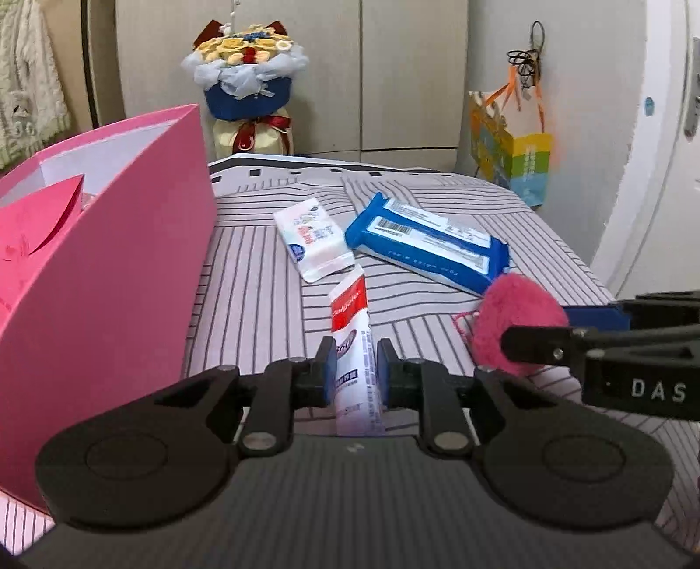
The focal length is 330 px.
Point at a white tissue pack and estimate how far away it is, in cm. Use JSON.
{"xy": [314, 240], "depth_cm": 23.6}
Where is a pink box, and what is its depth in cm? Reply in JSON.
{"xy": [93, 335], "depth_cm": 8.3}
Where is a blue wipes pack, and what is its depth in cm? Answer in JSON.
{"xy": [411, 237], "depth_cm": 23.2}
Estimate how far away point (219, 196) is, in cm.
34.0
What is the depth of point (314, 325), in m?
0.199
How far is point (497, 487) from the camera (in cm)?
4.2
